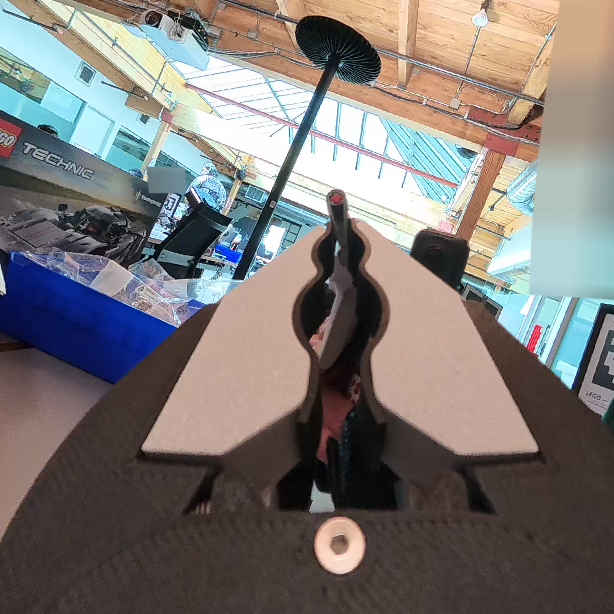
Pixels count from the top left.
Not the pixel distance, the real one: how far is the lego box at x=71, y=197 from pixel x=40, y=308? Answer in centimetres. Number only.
17.0

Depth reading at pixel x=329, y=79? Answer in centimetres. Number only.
167.0

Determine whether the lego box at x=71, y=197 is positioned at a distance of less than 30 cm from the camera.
no

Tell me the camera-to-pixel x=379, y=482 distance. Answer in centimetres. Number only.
16.6

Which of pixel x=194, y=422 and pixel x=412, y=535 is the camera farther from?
pixel x=194, y=422

